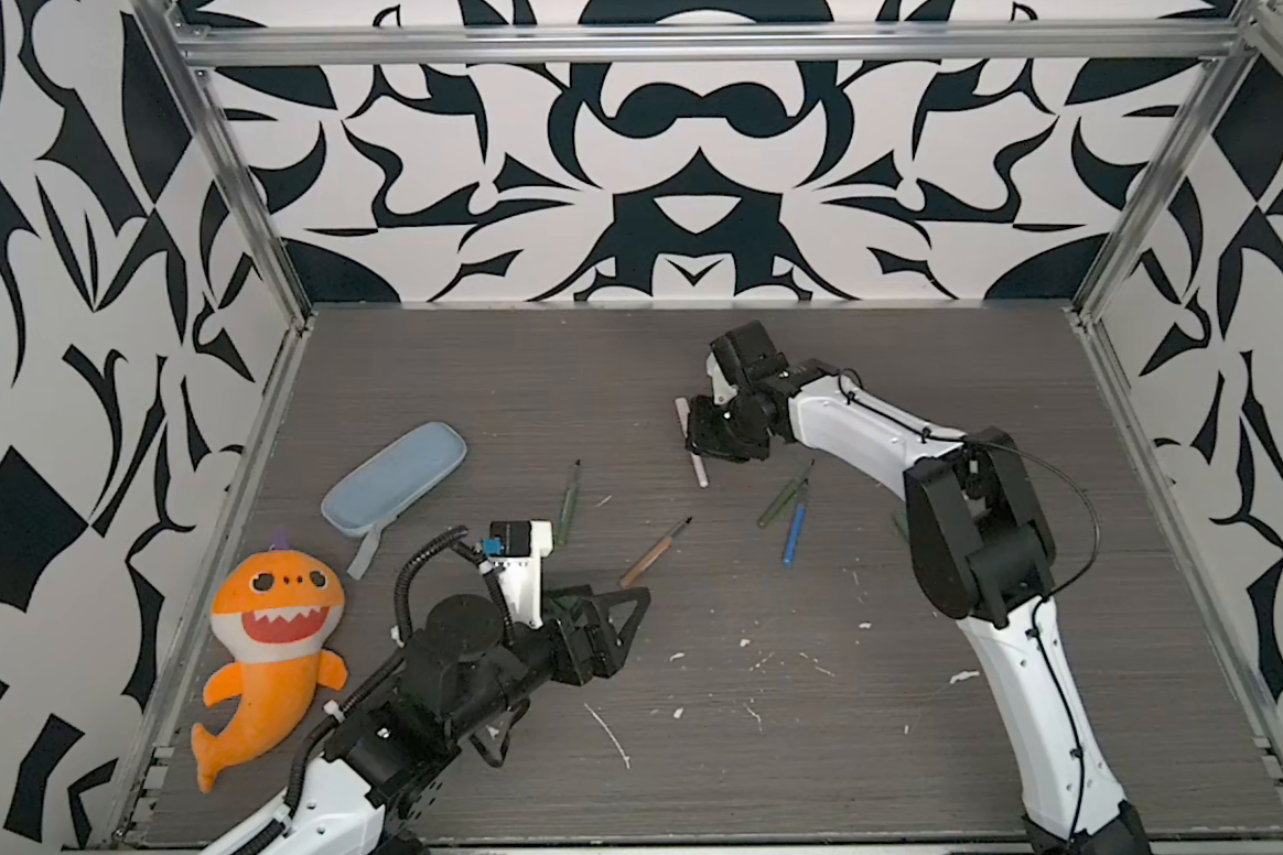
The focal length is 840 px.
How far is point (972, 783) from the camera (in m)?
0.827
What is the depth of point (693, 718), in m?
0.863
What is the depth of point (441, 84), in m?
1.031
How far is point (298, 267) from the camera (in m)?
1.243
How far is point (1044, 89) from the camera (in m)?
1.039
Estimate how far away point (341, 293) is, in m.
1.287
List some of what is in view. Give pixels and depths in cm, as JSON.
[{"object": "orange brown pen", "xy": [662, 544], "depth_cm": 98.1}]
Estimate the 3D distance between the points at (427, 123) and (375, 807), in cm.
81.1
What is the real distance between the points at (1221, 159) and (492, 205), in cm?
92.7
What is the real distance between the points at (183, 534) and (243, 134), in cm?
50.5
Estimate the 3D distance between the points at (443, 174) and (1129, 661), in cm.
101.6
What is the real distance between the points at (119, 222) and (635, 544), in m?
0.663
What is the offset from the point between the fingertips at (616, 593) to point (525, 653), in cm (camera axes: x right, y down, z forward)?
-7.0, 2.6, -10.2
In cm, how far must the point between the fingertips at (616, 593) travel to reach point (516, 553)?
13.0
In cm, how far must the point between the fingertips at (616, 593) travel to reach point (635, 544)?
19.3
